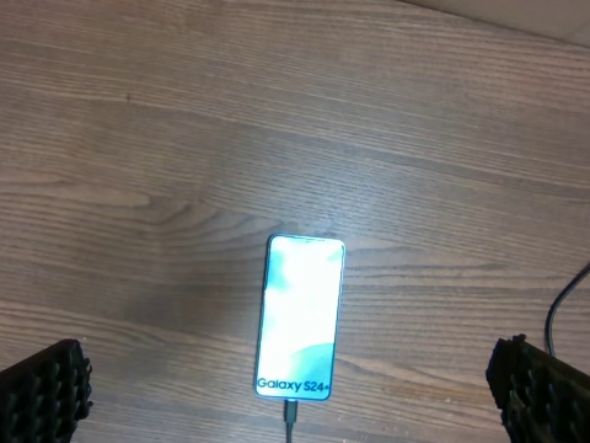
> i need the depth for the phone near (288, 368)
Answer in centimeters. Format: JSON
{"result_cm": 38.7}
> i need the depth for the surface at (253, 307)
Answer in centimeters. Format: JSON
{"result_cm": 39.4}
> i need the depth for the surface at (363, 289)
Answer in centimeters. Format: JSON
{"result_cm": 40.8}
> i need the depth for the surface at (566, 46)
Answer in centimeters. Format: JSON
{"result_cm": 44.9}
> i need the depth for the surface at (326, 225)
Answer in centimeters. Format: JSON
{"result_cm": 40.6}
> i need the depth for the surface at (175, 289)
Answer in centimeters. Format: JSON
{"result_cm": 38.5}
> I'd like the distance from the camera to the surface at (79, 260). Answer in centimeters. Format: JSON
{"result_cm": 37.5}
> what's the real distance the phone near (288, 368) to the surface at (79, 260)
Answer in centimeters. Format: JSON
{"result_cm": 22.6}
